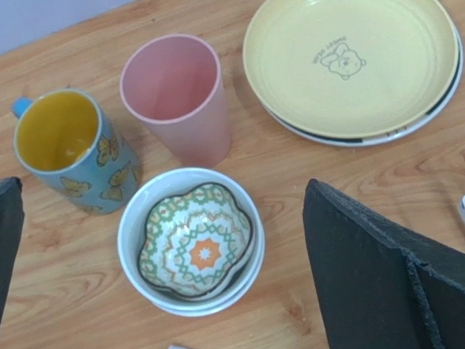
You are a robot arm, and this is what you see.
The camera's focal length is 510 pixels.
If this photo were flipped upside down, would the light-blue mug appear above the pink cup? yes
Ignoring the half of the frame that the light-blue mug is in, which half remains to look at, right or left? right
If I poke the light-blue mug on its left side, will it slide toward the centre of the photo? yes
